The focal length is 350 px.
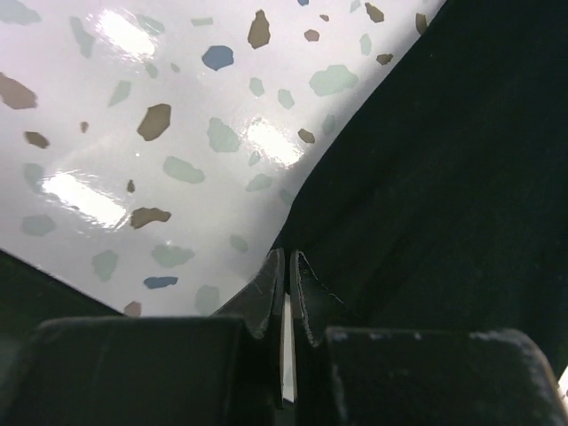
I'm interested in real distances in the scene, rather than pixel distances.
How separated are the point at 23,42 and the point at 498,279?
286mm

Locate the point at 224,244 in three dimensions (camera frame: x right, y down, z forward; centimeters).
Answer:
(-3.5, 1.4, 18.4)

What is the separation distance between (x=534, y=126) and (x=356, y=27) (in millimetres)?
130

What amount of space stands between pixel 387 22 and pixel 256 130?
0.10 metres

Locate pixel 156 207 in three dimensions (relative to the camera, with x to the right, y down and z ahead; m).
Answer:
(-0.067, -0.006, 0.175)

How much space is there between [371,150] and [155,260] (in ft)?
0.43

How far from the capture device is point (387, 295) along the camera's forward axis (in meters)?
0.21

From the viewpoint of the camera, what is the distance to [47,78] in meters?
0.16

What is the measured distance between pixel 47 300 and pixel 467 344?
19.0cm

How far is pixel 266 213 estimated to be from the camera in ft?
0.62

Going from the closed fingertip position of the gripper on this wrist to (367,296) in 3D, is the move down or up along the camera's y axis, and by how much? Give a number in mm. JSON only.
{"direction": "down", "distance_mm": 28}

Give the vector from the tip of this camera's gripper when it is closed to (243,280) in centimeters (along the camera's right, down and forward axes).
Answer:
(-2.4, 1.6, 3.9)

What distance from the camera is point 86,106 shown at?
6.43 inches

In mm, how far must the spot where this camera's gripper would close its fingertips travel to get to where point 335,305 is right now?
60

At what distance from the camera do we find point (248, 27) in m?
0.18

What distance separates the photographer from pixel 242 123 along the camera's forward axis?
0.594 ft

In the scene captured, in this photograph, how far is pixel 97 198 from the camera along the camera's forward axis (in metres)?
0.17

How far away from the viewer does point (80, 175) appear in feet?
0.54

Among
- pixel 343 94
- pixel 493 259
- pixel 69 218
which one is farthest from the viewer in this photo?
pixel 493 259

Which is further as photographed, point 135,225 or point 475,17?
point 475,17

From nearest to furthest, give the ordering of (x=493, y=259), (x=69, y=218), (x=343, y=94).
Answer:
(x=69, y=218), (x=343, y=94), (x=493, y=259)

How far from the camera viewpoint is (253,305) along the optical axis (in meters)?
0.09

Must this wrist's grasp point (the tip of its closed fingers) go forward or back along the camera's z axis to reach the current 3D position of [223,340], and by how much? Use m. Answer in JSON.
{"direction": "back", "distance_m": 0.115}

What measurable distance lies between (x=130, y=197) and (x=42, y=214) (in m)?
0.04

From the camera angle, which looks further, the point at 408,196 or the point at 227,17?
the point at 408,196

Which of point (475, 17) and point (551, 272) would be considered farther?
point (551, 272)

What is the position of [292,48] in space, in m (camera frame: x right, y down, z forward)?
(0.001, -0.090, 0.184)
